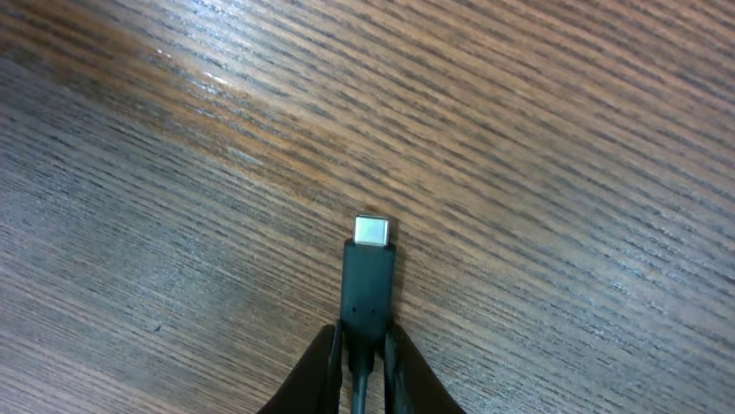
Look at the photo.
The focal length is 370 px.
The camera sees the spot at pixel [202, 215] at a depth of 3.7 in.
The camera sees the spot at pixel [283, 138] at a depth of 3.4 in.
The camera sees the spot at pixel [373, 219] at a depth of 3.5 in.
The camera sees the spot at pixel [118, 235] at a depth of 3.8 in.
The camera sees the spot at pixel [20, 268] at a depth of 4.0 in.
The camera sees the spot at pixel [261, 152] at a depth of 3.5 in.
